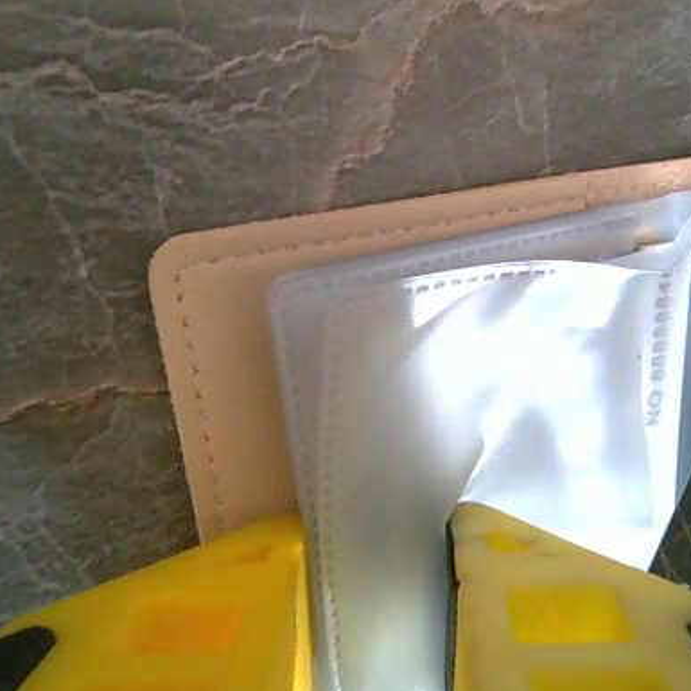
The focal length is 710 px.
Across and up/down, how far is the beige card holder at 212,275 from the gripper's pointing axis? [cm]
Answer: Left: 2.1 cm and up: 3.6 cm.
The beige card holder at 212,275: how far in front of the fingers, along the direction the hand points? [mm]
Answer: 7 mm.
